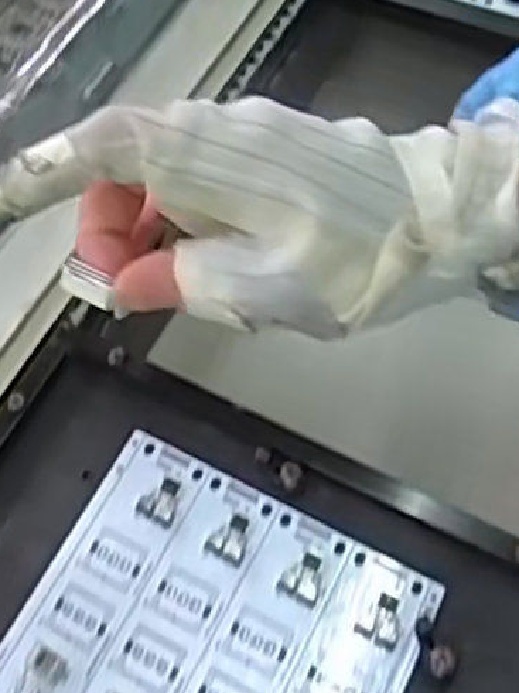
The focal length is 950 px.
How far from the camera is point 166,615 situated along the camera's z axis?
1.144 ft

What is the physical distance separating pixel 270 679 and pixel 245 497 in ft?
0.209

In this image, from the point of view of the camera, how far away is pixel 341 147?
11.00 inches

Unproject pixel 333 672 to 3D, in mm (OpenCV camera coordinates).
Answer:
(25, 110, 338)

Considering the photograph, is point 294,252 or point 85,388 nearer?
point 294,252

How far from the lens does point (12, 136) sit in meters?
0.409

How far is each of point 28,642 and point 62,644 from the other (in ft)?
0.040

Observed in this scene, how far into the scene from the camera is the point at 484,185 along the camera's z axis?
286 mm

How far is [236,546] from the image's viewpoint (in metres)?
0.356

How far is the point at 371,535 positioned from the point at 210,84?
23.6cm

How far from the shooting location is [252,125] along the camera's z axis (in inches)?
10.71

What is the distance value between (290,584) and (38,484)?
104mm

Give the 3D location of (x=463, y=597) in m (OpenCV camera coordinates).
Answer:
(0.070, 0.086, 0.342)

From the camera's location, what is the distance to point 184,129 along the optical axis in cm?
27.1

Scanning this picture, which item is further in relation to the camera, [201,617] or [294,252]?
[201,617]

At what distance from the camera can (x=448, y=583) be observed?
34.5 cm

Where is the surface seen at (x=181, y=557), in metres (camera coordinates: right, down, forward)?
(-0.029, 0.076, 0.356)

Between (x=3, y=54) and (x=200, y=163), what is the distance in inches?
8.25

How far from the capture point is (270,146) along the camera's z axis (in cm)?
27.1

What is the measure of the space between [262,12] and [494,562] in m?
0.291
